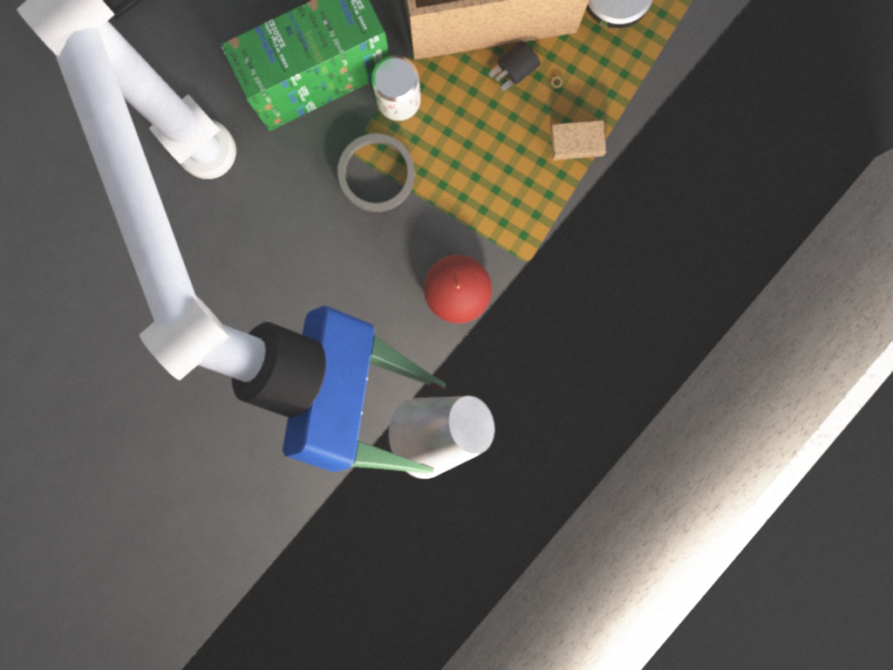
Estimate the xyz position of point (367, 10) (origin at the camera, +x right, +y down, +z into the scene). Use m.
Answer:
(-0.085, -0.349, 1.622)

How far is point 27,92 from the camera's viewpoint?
1.830 metres

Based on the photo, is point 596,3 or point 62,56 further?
point 596,3

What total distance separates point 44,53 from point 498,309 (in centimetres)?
108.9

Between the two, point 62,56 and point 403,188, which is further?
point 403,188

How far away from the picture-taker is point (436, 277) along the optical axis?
175.8 cm

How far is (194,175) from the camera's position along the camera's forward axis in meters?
1.816

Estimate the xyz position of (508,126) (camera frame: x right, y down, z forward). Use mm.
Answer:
(76, -253, 1828)

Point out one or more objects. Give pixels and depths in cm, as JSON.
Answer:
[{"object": "box", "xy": [577, 140], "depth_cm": 179.4}]

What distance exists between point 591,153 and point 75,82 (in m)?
0.745

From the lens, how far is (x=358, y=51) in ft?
5.409

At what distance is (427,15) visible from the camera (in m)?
1.617

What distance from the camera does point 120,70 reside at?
135.4cm

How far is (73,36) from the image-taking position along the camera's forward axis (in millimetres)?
1218

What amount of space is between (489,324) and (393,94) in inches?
41.21

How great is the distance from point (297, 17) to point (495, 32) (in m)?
0.257

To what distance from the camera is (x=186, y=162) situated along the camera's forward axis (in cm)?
179.2

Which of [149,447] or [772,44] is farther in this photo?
[772,44]
